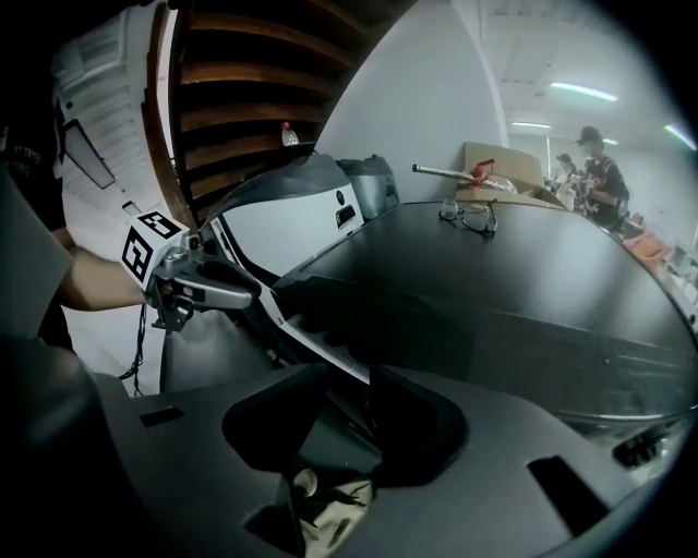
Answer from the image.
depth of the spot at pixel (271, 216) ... 404 millimetres
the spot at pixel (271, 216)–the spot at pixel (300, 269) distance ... 241 millimetres
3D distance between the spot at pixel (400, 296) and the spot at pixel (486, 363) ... 91 millimetres
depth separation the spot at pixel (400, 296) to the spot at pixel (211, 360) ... 1197 millimetres
